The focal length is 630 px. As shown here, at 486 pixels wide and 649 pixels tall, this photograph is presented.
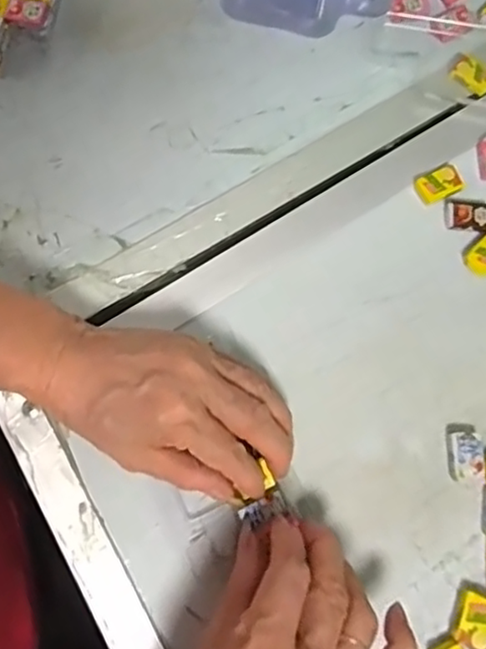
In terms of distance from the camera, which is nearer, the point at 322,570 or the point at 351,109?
the point at 322,570

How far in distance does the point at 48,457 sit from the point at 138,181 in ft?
0.56

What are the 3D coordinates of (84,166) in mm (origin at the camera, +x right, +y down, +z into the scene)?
(-101, -101, 382)

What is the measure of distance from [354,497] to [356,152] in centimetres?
20.4

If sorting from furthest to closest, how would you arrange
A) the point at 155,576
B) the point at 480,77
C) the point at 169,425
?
the point at 480,77 > the point at 155,576 > the point at 169,425

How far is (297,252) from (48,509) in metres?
0.20

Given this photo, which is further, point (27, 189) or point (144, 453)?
point (27, 189)

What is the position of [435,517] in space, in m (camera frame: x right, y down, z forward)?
(0.103, 0.101, 0.372)

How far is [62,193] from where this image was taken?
38.0 centimetres

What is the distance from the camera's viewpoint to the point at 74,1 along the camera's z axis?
386mm

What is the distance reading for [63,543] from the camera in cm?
35.5

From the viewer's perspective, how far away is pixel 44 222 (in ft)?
1.24

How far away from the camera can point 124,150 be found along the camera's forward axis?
386 millimetres

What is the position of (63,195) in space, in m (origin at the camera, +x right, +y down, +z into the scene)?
(-0.114, -0.081, 0.380)

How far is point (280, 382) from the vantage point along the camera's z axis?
0.38m

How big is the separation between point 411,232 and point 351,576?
19.3cm

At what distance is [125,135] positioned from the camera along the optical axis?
38.7cm

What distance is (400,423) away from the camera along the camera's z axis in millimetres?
372

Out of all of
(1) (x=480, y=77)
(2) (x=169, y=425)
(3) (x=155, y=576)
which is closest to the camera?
(2) (x=169, y=425)

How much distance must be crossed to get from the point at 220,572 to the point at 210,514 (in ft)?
0.09

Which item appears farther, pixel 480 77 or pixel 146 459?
pixel 480 77

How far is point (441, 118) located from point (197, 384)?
23.8 cm

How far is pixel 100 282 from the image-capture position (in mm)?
373
